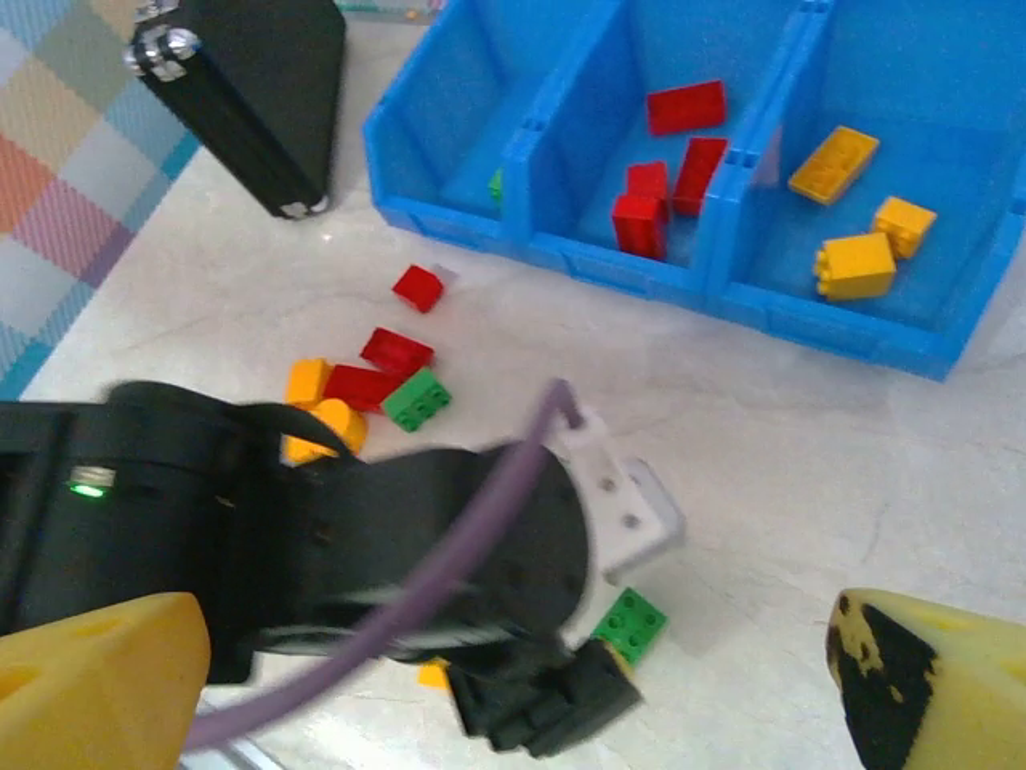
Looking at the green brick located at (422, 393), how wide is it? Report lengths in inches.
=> 2 in
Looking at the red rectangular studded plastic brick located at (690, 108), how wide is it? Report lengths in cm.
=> 4 cm
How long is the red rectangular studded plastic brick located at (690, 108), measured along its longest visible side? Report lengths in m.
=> 0.06 m
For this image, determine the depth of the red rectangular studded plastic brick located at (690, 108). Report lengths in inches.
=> 21 in
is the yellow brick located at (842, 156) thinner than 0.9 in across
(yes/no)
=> no
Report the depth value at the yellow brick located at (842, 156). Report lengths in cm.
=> 47 cm
